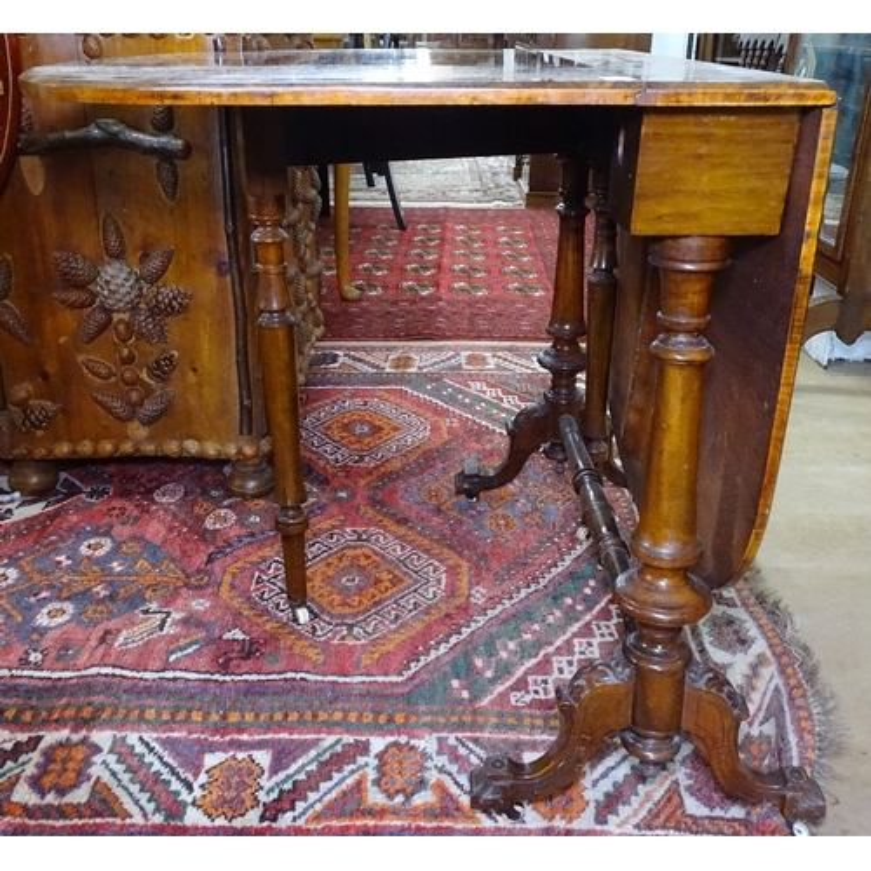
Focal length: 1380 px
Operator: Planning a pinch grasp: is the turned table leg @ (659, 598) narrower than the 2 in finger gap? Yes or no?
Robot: no
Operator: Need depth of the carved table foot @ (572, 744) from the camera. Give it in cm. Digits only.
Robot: 141.7
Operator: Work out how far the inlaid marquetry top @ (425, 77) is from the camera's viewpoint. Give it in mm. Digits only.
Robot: 1256
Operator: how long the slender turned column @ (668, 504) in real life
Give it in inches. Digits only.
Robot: 20.1
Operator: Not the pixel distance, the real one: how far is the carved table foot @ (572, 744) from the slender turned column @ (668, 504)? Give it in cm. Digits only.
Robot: 27.8
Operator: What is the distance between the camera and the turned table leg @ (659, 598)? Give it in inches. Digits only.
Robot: 53.6
